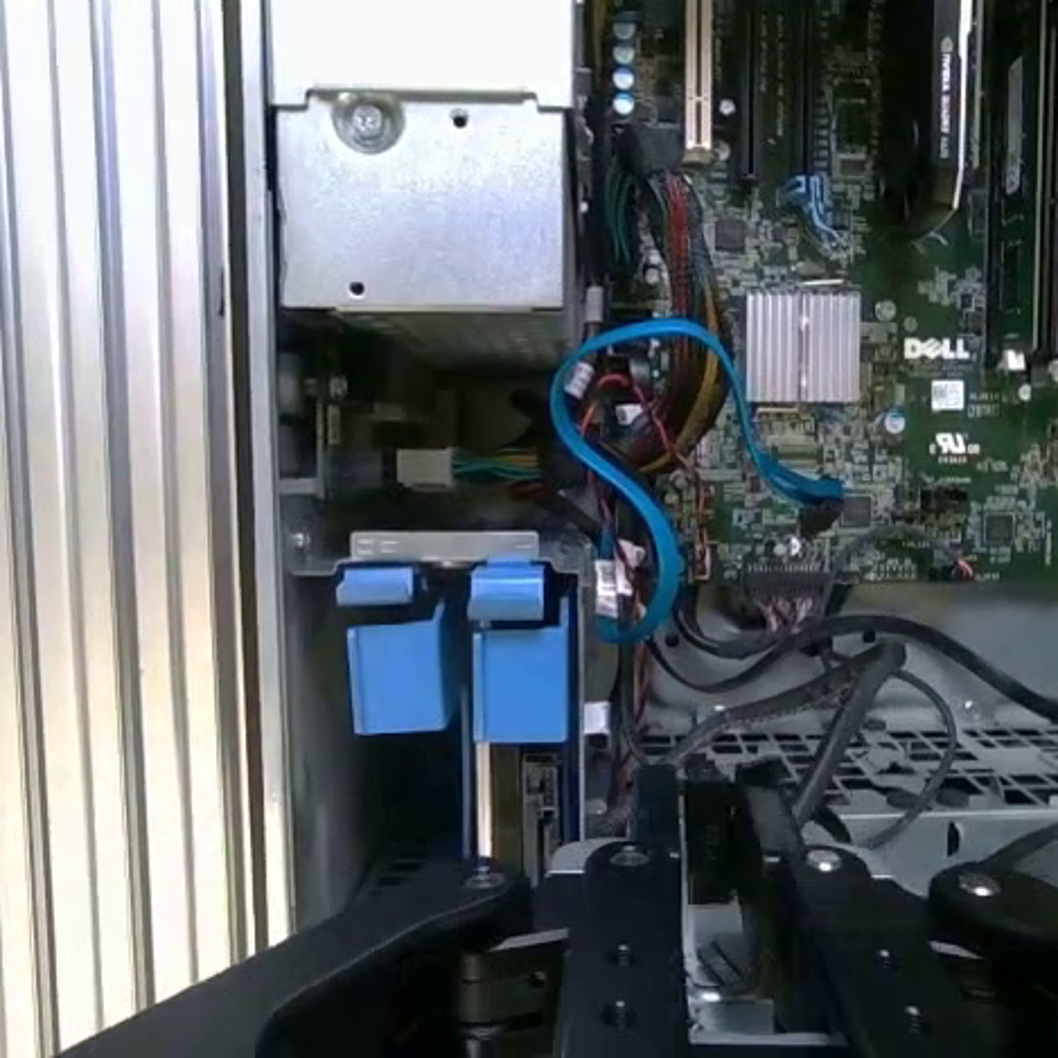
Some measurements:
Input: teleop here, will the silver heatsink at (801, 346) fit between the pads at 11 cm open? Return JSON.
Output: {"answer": true}
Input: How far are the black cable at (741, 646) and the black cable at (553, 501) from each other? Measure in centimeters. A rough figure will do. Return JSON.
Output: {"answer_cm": 10}
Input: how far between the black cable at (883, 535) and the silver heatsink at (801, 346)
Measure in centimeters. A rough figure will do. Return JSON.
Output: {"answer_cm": 8}
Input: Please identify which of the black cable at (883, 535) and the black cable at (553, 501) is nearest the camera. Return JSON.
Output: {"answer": "black cable at (553, 501)"}
